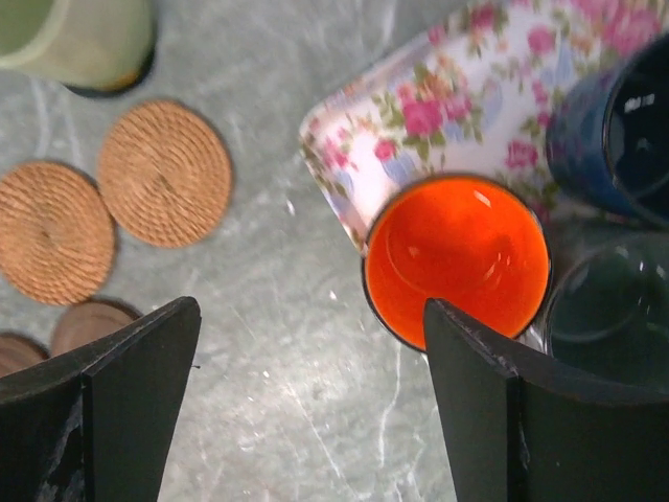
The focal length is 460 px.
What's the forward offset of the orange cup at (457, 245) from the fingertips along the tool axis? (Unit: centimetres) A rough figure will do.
Approximately 10 centimetres

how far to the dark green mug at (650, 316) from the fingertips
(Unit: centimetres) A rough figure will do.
Approximately 22 centimetres

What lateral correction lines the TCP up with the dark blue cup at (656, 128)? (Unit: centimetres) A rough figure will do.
Right 19 centimetres

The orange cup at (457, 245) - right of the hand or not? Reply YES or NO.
YES

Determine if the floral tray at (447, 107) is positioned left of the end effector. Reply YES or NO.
NO

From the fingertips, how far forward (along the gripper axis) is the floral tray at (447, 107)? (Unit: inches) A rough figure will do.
Approximately 6 inches

